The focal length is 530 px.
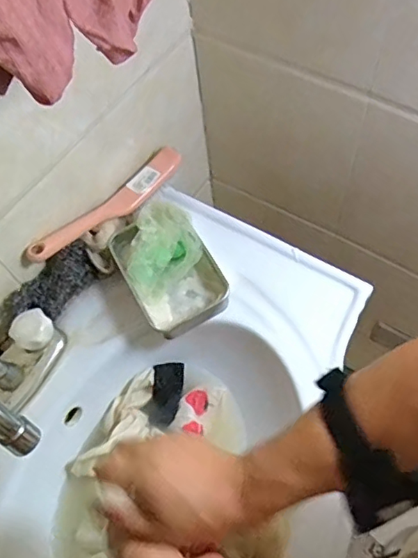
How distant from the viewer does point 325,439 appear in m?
0.358

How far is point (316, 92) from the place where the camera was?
1.999 ft

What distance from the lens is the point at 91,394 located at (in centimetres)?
64.0

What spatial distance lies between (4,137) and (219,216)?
0.913 ft

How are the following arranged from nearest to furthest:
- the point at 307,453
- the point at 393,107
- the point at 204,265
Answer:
the point at 307,453 → the point at 393,107 → the point at 204,265

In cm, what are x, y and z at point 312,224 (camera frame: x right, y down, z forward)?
(17.0, -9.0, 84.6)

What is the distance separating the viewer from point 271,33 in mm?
563

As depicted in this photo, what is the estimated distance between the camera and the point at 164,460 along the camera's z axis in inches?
15.48

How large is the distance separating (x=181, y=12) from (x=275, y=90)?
14.4 cm

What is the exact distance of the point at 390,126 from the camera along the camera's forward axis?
1.933 ft

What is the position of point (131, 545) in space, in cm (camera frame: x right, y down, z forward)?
(-5.4, 18.8, 39.4)

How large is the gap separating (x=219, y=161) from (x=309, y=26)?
34.1cm

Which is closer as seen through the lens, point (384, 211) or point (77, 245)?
point (77, 245)

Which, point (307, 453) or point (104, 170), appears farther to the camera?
point (104, 170)

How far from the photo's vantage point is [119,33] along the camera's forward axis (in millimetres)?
346

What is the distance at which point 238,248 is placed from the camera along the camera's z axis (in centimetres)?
66.1

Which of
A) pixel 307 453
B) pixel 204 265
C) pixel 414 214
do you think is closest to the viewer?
pixel 307 453

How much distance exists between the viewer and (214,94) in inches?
28.30

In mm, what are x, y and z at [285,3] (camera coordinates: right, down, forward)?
(79, -283, 520)

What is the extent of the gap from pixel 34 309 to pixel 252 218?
449mm

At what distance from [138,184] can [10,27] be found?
385 mm

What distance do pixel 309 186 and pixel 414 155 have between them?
0.197m

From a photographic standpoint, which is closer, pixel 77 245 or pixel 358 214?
pixel 77 245
